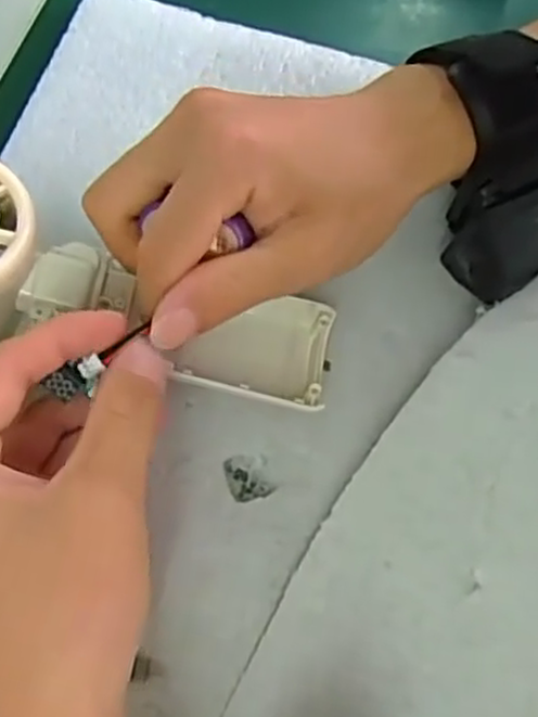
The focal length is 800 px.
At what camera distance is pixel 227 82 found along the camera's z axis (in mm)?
343

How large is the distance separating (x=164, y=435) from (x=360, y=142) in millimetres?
122

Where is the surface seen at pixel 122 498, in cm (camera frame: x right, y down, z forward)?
(-3.8, 3.6, 20.6)

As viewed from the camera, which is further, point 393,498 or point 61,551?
point 393,498

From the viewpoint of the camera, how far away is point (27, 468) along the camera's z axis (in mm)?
252

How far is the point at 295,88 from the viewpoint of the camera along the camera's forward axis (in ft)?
1.128

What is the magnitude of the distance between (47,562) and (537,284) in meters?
0.199

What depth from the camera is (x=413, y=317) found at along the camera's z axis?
1.027ft

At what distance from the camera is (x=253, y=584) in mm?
273

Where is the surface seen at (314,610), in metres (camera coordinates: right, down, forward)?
(0.013, 0.080, 0.264)

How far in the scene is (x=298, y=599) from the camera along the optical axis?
0.265 m

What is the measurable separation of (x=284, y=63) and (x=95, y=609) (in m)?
0.246

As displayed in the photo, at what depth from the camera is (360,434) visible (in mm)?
297

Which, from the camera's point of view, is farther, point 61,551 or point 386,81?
point 386,81

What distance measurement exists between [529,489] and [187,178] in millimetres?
153

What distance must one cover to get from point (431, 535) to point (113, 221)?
0.145 meters

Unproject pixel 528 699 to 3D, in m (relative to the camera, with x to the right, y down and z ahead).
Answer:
(0.078, 0.103, 0.258)

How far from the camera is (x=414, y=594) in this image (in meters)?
0.265

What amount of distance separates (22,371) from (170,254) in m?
0.058

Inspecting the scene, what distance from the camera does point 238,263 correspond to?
0.246 m
